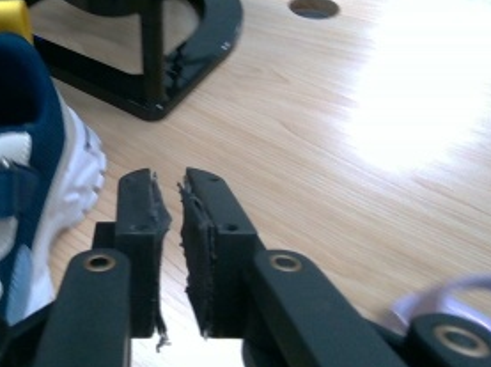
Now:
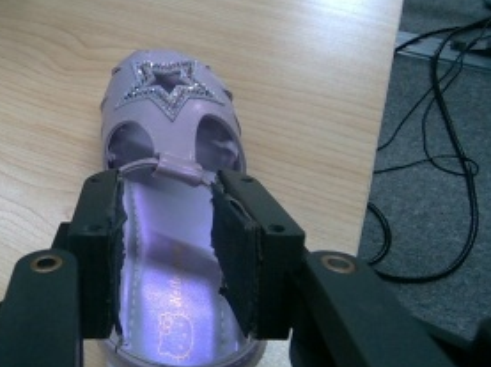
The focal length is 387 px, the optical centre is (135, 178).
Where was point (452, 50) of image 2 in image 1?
out of view
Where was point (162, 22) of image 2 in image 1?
[328, 219]
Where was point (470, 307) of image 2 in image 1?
out of view
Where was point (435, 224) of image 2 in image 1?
out of view
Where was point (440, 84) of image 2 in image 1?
out of view
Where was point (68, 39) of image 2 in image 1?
hidden
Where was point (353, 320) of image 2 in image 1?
on the gripper
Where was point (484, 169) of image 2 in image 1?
out of view
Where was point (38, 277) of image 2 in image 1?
on the gripper
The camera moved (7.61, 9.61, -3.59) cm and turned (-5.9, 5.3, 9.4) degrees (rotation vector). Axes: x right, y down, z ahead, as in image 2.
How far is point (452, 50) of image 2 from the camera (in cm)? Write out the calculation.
In image 1: out of view, so can't triangulate
Depth ~ 108.3 cm
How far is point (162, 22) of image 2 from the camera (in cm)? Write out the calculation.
In image 1: (328, 219)
Lens distortion: small
Without the rotation = (328, 219) rotated by (5.9, -5.3, -9.4) degrees = (286, 150)
Disparity in y = 150 - 22 = 128 px
Pixels from centre = 150 - 178 = -28 px
Depth = (focal length * move down - pixels from centre * move ahead) / disparity = (387 * 9.61 - (-28) * (-3.59)) / 128 = (3719.07 - 100.52) / 128 = 3618.55 / 128 = 28.3 cm
